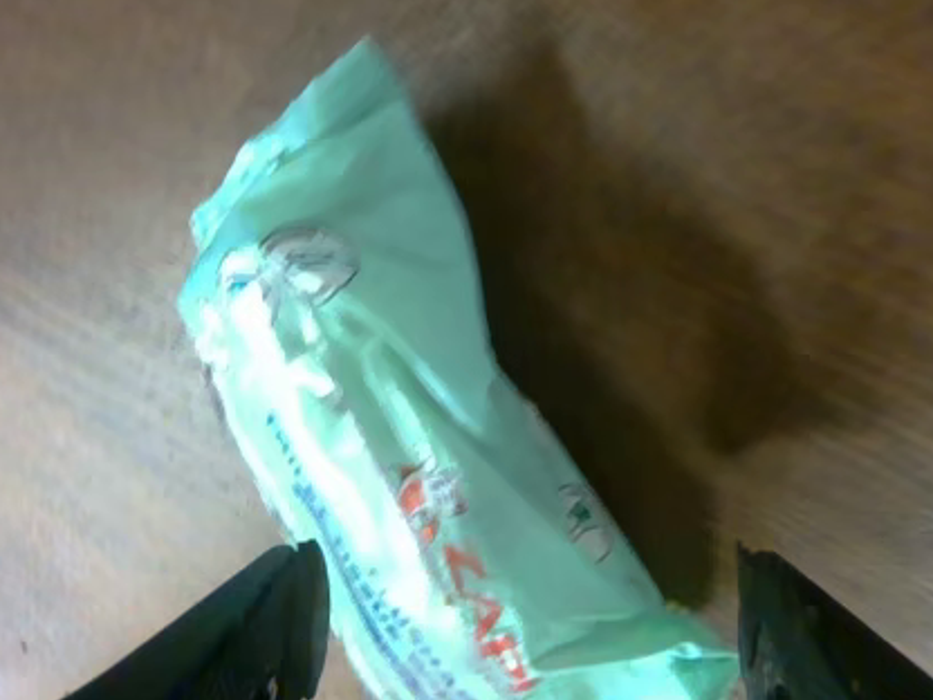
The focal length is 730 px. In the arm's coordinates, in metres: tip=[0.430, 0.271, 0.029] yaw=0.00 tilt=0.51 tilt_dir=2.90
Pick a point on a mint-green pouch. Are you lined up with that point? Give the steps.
Mint-green pouch: at (510, 631)
Going straight down, the gripper lands at: (545, 555)
Error right in the image ≈ -0.002 m
Error up in the image ≈ -0.009 m
Image right, in the arm's axes = (cos(yaw), sin(yaw)) = (cos(0.00), sin(0.00)) = (1.000, 0.000)
Image up, in the arm's axes = (-sin(yaw), cos(yaw)) = (0.000, 1.000)
Move = error right · image right + error up · image up = -0.002 · (1.000, 0.000) + (-0.009) · (0.000, 1.000) = (-0.002, -0.009) m
Goal = tip + move = (0.430, 0.271) + (-0.002, -0.009) = (0.428, 0.262) m
Distance to move = √((-0.002)² + (-0.009)²) = 0.009 m
Lined up (within 0.02 m)? 0.009 < 0.02, so yes
